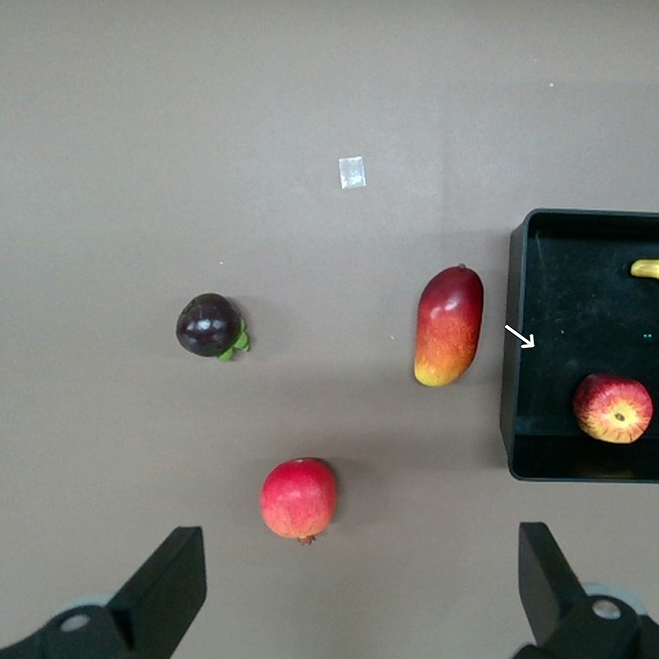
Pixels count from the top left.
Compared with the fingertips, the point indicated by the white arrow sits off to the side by 5.9in to the right.
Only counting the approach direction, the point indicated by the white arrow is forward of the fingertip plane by 15.8in.
